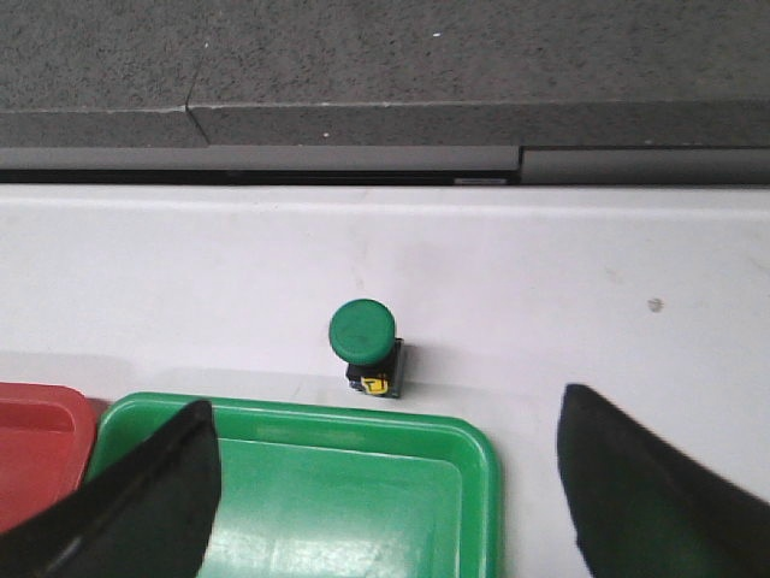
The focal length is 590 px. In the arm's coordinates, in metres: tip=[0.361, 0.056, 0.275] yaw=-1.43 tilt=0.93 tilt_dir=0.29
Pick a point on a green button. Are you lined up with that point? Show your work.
Green button: pixel (362, 328)
Spot straight below the gripper: (482, 561)
Error right in the picture ≈ -0.046 m
Error up in the picture ≈ 0.109 m
Picture right, in the arm's axes = (cos(yaw), sin(yaw)) = (cos(-1.43), sin(-1.43)) = (0.140, -0.990)
Picture up, in the arm's axes = (-sin(yaw), cos(yaw)) = (0.990, 0.140)
Move = error right × picture right + error up × picture up = -0.046 × (0.140, -0.990) + 0.109 × (0.990, 0.140) = (0.101, 0.061) m
New position = tip + move = (0.361, 0.056) + (0.101, 0.061) = (0.462, 0.117) m
Length of the move = √(0.101² + 0.061²) = 0.118 m
Lined up (within 0.02 m)? 0.118 ≥ 0.02, so no
